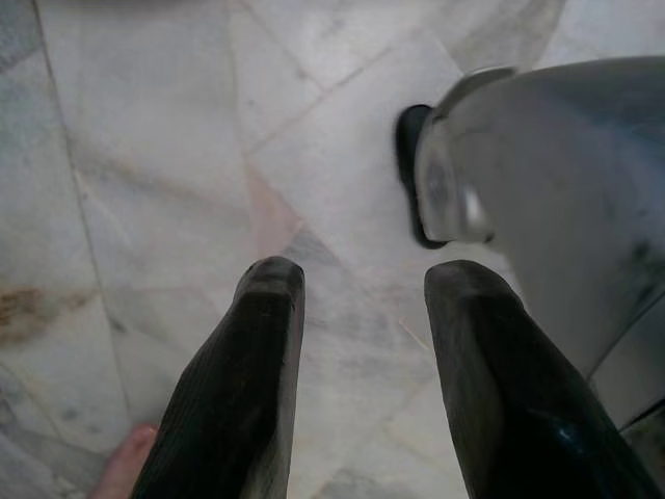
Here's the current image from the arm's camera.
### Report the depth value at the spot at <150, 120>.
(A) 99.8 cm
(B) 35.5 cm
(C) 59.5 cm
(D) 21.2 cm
C

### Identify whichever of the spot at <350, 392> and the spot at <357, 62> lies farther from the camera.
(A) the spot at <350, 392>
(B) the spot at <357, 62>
A

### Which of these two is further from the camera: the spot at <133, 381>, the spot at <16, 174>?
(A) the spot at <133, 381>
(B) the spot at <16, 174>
A

